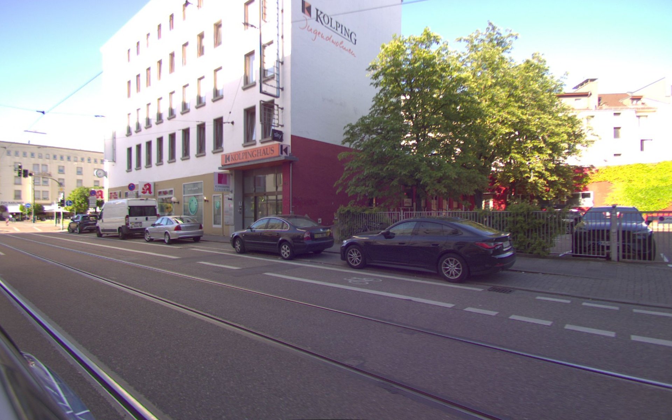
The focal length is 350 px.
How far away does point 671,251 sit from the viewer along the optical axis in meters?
8.59

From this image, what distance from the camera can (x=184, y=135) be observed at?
2514 centimetres

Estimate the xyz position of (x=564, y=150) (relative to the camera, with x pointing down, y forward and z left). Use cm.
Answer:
(-458, 2814, -1884)

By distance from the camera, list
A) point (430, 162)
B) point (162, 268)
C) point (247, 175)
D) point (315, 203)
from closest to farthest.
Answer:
1. point (162, 268)
2. point (430, 162)
3. point (315, 203)
4. point (247, 175)

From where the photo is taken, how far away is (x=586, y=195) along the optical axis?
3006cm

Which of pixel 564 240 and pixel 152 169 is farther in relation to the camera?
pixel 152 169

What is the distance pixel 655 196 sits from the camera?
1065 inches

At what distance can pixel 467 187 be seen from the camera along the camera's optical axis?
16393mm

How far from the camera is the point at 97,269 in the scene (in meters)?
9.77

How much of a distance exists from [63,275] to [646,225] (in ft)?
48.7

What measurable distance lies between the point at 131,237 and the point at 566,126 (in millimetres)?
31558

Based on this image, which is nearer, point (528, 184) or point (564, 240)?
point (564, 240)

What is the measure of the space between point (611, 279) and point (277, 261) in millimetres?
8947

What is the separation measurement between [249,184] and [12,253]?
11.2 metres

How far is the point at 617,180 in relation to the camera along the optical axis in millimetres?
28641

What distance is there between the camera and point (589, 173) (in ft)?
97.8

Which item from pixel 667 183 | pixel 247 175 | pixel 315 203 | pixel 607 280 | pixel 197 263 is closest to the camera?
pixel 607 280

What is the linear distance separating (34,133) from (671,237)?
139 ft

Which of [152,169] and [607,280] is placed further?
[152,169]

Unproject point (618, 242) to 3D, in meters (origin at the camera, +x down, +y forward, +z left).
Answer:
(0.85, 9.18, -7.56)

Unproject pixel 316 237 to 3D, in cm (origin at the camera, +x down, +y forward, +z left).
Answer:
(91, 1134, 47)

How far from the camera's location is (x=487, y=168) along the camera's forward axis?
23.6 meters

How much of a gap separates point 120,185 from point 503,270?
34717mm
